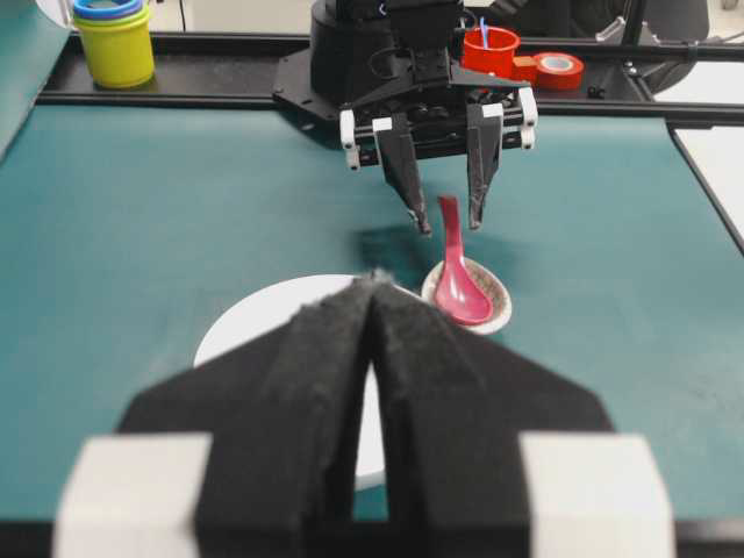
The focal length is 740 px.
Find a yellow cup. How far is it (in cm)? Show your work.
Position in the image: (117, 48)
Endpoints: (85, 55), (150, 43)
Span in the image = sqrt((150 - 85)^2 + (55 - 43)^2) = 66 px
Real span ≈ 6.7 cm
Distance = focal length * real span / span in the image = 740 * 6.7 / 66 = 75.1 cm
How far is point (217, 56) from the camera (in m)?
0.861
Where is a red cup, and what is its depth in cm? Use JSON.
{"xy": [491, 49], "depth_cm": 76.9}
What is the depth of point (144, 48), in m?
0.772
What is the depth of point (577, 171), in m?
0.678
